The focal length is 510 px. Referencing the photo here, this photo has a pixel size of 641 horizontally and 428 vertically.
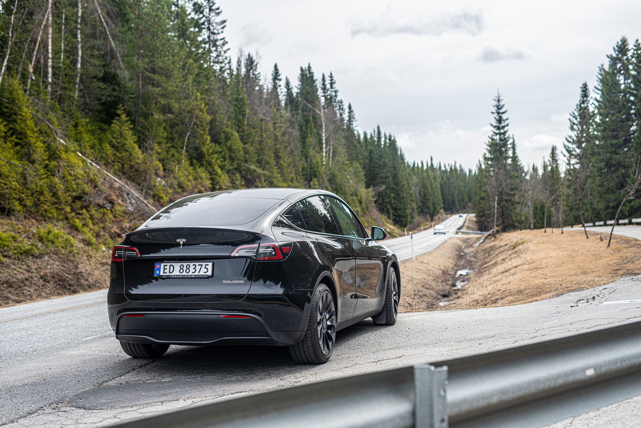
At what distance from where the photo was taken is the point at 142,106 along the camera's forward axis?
103ft

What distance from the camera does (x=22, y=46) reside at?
882 inches

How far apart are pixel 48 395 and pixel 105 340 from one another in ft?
8.83

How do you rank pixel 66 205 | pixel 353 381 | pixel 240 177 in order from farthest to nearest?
pixel 240 177 → pixel 66 205 → pixel 353 381

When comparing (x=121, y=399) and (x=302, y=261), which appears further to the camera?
(x=302, y=261)

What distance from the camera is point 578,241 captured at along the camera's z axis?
82.2 ft

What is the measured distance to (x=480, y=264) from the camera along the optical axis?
99.9 feet

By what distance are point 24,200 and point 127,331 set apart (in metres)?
16.0

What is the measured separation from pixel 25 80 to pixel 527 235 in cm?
3398

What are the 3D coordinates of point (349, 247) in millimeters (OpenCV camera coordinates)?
(344, 388, 5977)

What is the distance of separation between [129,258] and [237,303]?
1.16m

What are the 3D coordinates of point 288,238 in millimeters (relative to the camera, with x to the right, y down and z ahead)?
(-292, 226, 4711)

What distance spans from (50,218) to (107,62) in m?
15.0

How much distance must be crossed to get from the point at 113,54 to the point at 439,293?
24965 mm

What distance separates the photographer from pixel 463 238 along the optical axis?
64.0 metres

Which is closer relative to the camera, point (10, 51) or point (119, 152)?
point (10, 51)

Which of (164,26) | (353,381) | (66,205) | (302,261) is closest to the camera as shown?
(353,381)

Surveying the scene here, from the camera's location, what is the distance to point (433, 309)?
10.4 meters

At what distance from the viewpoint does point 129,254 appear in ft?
15.3

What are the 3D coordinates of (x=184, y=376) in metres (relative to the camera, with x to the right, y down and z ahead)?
(-1.25, 1.49, 4.66)

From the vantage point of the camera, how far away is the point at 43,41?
23.5 metres

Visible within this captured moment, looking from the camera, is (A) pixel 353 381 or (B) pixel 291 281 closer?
(A) pixel 353 381

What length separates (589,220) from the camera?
56.6 m
